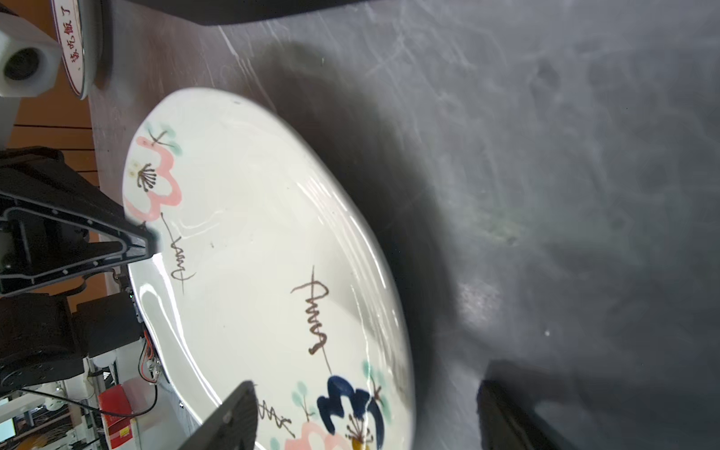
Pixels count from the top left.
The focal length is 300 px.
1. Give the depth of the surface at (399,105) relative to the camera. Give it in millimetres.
Maybe 102 mm.
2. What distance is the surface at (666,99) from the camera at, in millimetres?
60 mm, roughly.
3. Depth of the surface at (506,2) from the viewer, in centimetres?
Depth: 7.6 cm.
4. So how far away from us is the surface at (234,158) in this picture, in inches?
5.4 in.
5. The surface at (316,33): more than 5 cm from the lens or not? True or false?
true
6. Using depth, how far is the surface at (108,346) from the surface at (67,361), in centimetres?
Approximately 3.7 cm.
